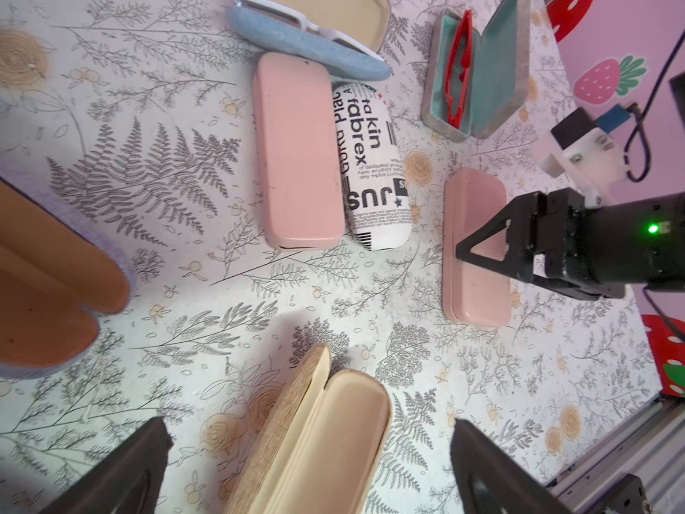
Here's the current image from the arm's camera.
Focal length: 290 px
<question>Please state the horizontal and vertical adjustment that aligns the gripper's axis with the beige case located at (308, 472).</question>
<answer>The alignment correction needed for the beige case located at (308, 472) in the end effector's frame is 0.8 cm to the left and 16.1 cm down.</answer>
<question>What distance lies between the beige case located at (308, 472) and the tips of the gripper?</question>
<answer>The gap from the gripper tips to the beige case located at (308, 472) is around 17.9 cm.</answer>
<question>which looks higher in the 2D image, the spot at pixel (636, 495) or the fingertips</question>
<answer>In the 2D image, the fingertips appear higher than the spot at pixel (636, 495).</answer>
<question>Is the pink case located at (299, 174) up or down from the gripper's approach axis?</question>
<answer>To aim directly at the pink case located at (299, 174), the end effector must shift, in its own frame, up.</answer>
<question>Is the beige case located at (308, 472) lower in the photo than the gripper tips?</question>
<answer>Yes.</answer>
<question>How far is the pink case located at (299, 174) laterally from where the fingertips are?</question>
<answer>The left/right displacement of the pink case located at (299, 174) relative to the tool tip is 1.6 cm to the left.</answer>
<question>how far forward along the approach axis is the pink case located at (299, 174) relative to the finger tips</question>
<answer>Along the tool axis, the pink case located at (299, 174) sits beyond the tool tip by 18.9 cm.</answer>
